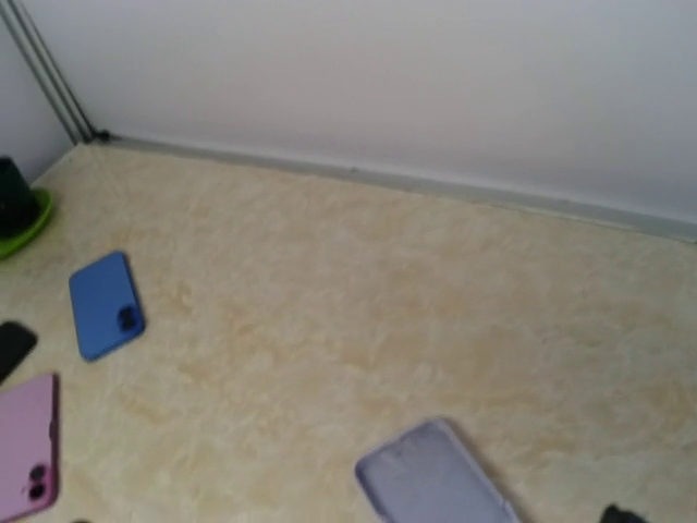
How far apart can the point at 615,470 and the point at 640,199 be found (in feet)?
0.897

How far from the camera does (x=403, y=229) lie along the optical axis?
54.1cm

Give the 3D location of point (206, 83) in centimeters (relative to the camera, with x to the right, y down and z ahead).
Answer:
(-17.3, -22.6, 67.4)

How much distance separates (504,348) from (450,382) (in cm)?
5.2

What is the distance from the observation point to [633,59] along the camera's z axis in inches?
15.90

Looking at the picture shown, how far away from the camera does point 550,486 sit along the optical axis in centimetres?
33.6

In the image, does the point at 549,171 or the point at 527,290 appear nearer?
the point at 527,290

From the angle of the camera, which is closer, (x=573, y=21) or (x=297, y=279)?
(x=573, y=21)

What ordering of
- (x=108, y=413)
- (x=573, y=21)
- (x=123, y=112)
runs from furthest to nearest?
(x=123, y=112)
(x=108, y=413)
(x=573, y=21)

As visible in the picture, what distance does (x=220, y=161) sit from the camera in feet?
2.336

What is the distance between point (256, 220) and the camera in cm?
60.3

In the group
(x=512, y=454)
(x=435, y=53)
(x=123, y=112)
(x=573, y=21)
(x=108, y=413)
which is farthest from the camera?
(x=123, y=112)

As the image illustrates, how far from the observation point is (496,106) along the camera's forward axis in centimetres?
50.3

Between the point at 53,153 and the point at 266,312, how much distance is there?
2.004 feet

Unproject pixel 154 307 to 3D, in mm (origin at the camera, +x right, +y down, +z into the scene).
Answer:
(-190, 46, 541)

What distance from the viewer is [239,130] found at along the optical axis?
0.711 metres

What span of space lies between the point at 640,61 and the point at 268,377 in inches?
15.71

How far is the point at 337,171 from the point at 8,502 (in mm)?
482

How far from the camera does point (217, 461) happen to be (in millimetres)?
404

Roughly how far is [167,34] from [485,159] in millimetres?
412

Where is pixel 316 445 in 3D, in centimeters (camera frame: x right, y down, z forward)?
(-2.0, 13.5, 39.7)

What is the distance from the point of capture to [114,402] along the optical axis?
1.527ft

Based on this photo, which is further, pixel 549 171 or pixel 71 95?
pixel 71 95
